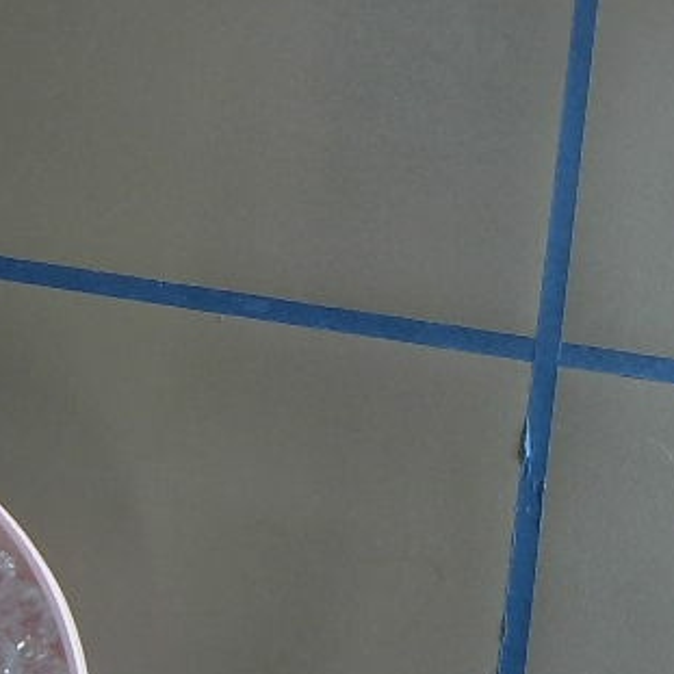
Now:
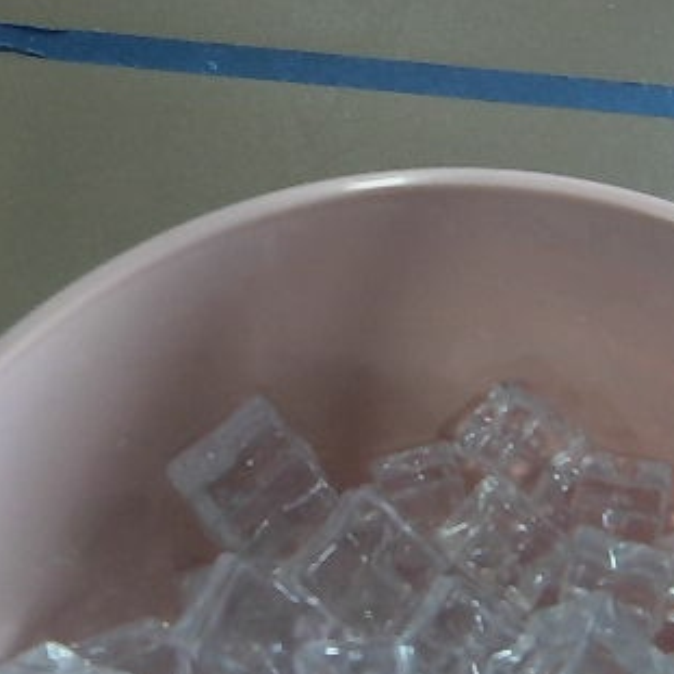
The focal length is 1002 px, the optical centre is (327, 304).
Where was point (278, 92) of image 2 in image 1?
out of view
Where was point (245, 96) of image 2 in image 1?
out of view
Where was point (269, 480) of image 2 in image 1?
out of view
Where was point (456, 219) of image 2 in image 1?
out of view
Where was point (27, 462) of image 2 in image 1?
out of view
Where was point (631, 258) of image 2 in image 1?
out of view
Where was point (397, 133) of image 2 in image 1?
out of view
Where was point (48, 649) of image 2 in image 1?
out of view
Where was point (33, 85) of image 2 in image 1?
out of view
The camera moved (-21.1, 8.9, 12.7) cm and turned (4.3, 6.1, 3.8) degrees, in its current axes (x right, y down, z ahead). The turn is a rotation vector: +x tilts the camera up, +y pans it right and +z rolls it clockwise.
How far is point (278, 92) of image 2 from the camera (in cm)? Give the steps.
Match in image 1: out of view, so can't triangulate
Depth ≈ 27.4 cm
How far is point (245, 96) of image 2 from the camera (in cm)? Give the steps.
Match in image 1: out of view, so can't triangulate
Depth ≈ 27.3 cm
